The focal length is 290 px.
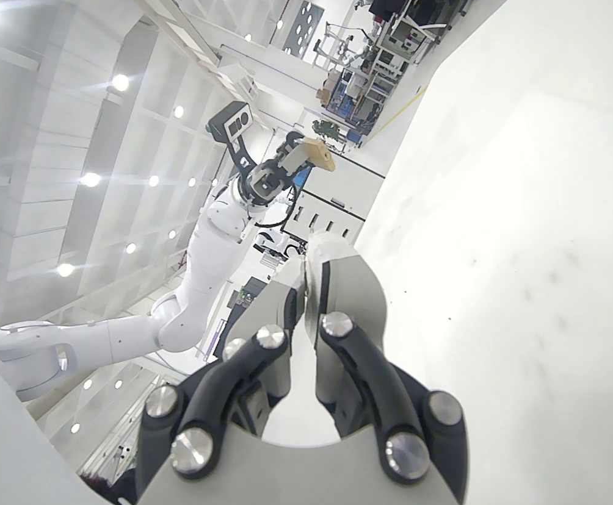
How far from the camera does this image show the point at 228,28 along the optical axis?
4.50 m

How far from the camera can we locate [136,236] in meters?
4.72

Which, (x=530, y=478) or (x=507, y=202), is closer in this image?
(x=530, y=478)

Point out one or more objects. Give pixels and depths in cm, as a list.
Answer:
- padlock (319, 155): 43.7 cm

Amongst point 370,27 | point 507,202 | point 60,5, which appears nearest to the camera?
point 507,202

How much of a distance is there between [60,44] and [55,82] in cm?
34.0

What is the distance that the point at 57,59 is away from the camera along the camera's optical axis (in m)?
2.39

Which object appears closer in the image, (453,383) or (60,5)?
(453,383)

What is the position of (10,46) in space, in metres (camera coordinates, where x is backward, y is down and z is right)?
(-1.995, -1.696, -2.415)

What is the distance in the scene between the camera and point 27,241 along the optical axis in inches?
114.69

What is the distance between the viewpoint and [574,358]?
0.445 feet

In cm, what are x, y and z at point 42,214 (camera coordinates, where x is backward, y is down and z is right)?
(-296.9, -43.0, -296.8)

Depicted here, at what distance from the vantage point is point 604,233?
14.6 centimetres

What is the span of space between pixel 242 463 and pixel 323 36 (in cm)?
728.6

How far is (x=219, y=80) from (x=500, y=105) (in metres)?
5.78

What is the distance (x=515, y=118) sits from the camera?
0.27 metres

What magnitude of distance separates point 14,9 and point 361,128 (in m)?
5.38

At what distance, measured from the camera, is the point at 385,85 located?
5710mm
